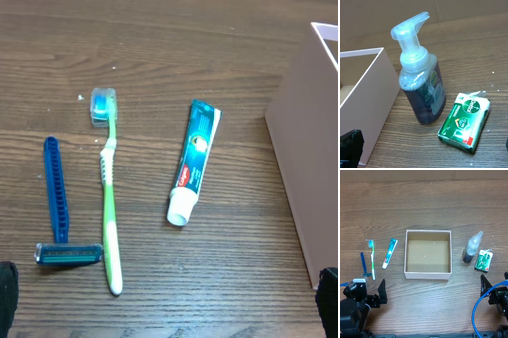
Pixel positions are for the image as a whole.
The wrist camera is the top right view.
The gripper needs to line up with the soap pump bottle seen at <420, 80>; what side-to-side move does that take? Roughly is fine. -> 2cm left, approximately.
Whether the green soap pack seen at <464, 122> is to the gripper's right. -> yes
How far forward until the jaws are level with the green soap pack seen at <464, 122>? Roughly is fine. -> The green soap pack seen at <464, 122>: 11cm.
